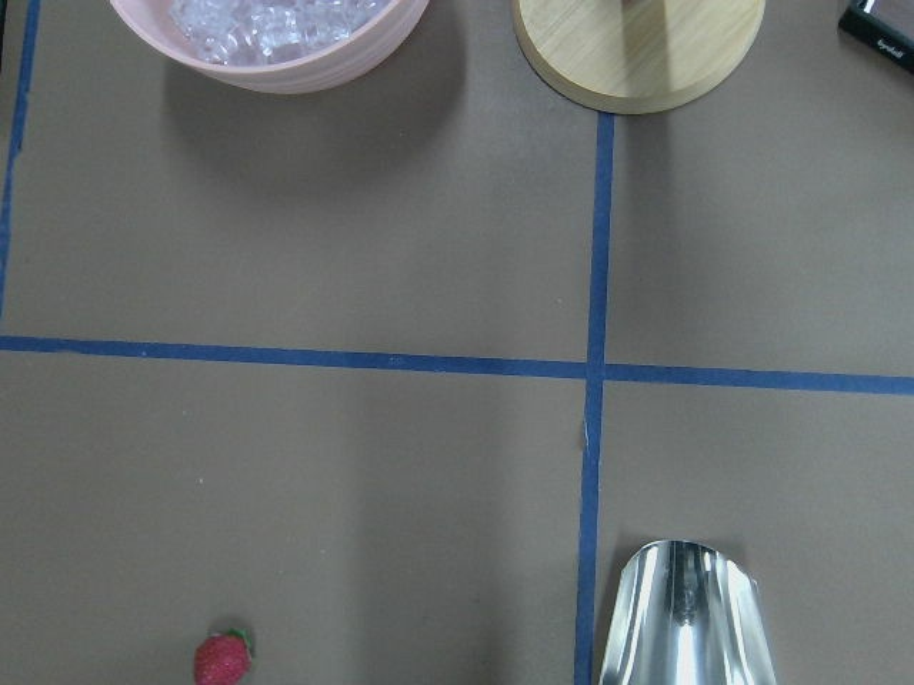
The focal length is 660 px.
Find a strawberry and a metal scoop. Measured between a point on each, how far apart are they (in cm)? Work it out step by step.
Strawberry: pixel (223, 655), depth ~ 37.9 cm
Metal scoop: pixel (687, 617), depth ~ 35.8 cm
Gap in the image plane ~ 26.1 cm
Depth gap = 37.9 - 35.8 = 2.1 cm
Distance = sqrt(gap in the image plane**2 + depth gap**2) = sqrt(26.1**2 + 2.1**2) = 26.2 cm
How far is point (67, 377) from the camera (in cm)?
43.4
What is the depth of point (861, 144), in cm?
38.2
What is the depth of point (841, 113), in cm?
38.5
